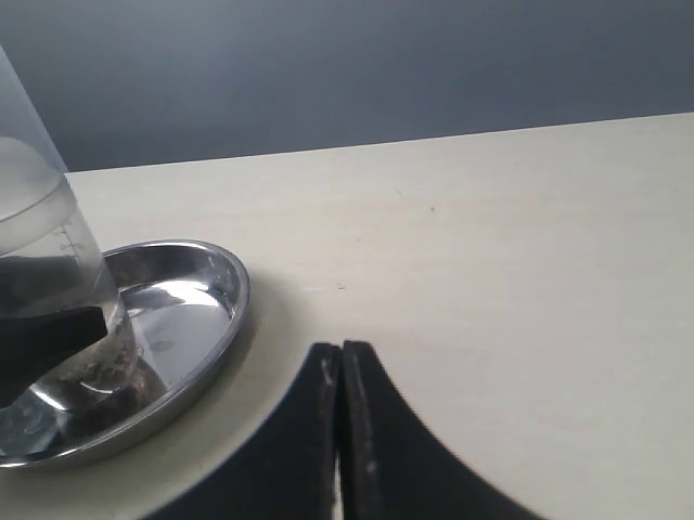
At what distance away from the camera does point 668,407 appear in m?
0.284

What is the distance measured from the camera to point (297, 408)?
0.086m

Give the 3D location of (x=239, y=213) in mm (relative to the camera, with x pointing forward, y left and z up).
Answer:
(556, 111, 26)

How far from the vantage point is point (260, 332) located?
0.393m

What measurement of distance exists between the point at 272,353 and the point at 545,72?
0.604 m

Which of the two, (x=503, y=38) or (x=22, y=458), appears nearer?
(x=22, y=458)

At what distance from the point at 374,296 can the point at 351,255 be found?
6.1cm

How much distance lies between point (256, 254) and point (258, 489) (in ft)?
1.389

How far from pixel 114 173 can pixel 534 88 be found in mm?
605

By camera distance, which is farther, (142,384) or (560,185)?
(560,185)

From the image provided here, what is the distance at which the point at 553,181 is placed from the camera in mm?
491

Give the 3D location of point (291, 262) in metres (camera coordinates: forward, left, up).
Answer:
(0.460, 0.047, -0.021)

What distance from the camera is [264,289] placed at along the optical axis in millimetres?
434

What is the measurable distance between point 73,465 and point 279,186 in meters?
0.351

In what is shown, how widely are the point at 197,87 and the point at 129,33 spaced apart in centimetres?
12.9

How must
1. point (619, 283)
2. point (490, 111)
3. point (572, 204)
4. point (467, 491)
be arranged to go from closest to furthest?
point (467, 491) → point (619, 283) → point (572, 204) → point (490, 111)

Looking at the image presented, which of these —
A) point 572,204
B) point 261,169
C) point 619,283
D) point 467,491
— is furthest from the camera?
point 261,169

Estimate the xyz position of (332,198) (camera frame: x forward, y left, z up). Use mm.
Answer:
(544, 14, 41)

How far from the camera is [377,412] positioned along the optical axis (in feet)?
0.282

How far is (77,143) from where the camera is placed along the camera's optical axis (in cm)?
105.4

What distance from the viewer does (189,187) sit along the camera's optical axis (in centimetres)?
64.0

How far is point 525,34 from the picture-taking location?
29.06 inches

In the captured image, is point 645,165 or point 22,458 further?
point 645,165
